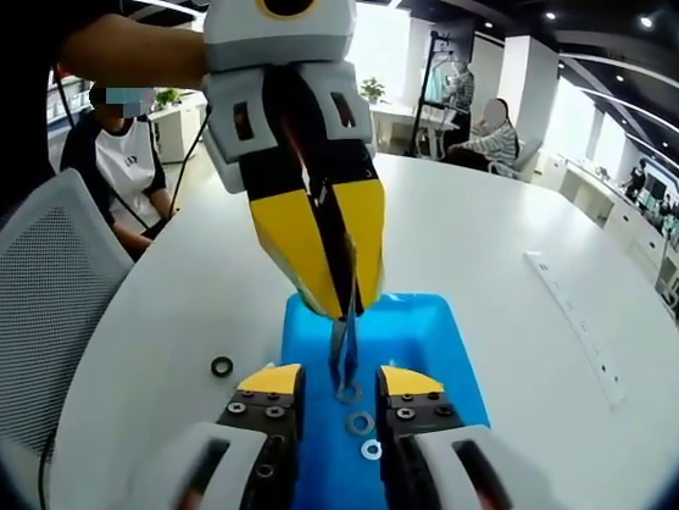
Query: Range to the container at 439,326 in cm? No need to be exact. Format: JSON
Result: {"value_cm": 18}
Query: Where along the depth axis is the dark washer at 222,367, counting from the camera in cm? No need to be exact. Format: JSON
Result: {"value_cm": 18}
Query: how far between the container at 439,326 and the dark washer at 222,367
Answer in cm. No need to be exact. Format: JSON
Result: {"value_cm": 17}
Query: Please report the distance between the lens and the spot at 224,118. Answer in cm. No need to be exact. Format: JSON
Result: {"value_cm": 9}
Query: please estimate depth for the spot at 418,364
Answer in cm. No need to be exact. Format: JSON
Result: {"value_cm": 19}
